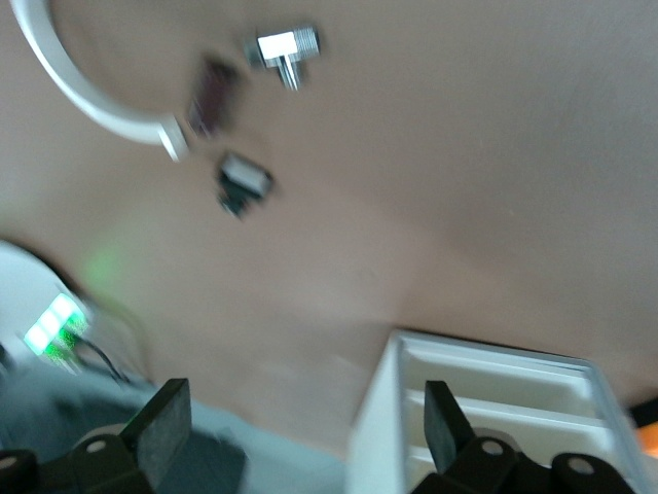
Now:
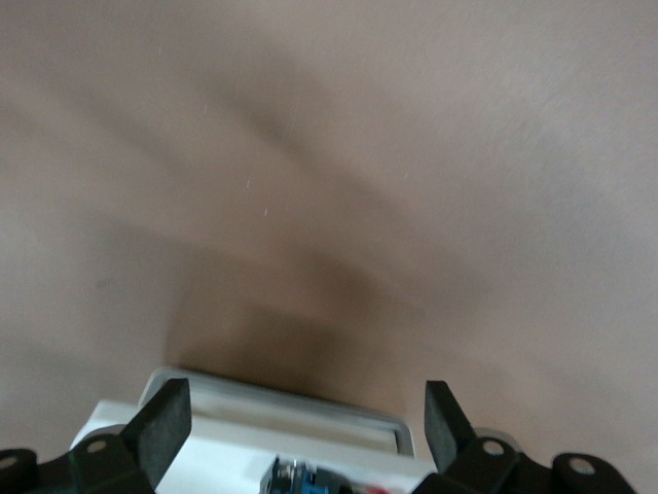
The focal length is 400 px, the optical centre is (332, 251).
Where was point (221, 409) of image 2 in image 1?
[444, 357]
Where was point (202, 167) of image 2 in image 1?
[468, 182]
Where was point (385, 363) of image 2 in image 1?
[583, 317]
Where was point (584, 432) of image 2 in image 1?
out of view
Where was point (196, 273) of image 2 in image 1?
[441, 258]
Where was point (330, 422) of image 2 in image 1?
[529, 364]
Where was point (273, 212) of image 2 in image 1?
[519, 210]
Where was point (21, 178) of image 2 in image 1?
[322, 201]
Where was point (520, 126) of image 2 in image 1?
out of view
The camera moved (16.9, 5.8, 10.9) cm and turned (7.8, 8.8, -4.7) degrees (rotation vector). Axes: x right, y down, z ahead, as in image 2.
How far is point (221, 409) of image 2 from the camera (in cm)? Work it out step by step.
In image 1: (444, 357)
Lens distortion: small
With the camera's turn undone = (444, 357) rotated by (-7.8, -8.8, 4.7) degrees = (372, 420)
Shift in x = 372 - 221 = 151 px
Pixels from centre = 372 - 332 = 40 px
Depth = (focal length × move right - pixels from centre × move ahead) / shift = (400 × 16.9 - 40 × 10.9) / 151 = (6760 - 436) / 151 = 6324 / 151 = 41.9 cm
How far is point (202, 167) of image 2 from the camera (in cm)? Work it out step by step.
In image 1: (468, 182)
Lens distortion: small
With the camera's turn undone = (468, 182) rotated by (-7.8, -8.8, 4.7) degrees = (404, 247)
Shift in x = 404 - 202 = 202 px
Pixels from centre = 404 - 332 = 72 px
Depth = (focal length × move right - pixels from centre × move ahead) / shift = (400 × 16.9 - 72 × 10.9) / 202 = (6760 - 784.8) / 202 = 5975.2 / 202 = 29.6 cm
